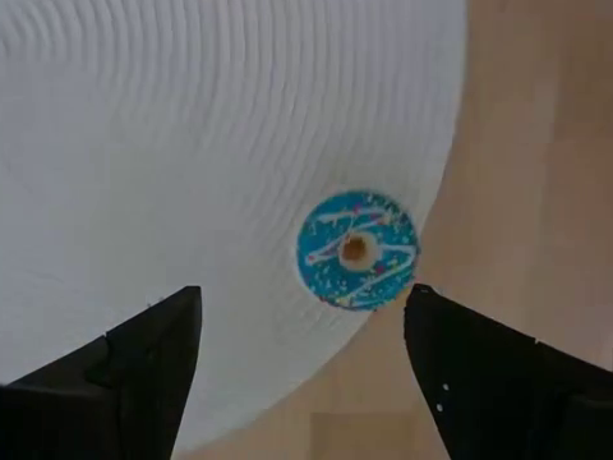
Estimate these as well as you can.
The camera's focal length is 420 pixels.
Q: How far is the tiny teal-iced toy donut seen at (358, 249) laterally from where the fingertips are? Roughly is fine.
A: right 3cm
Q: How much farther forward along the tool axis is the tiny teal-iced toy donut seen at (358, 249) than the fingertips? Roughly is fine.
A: 5cm
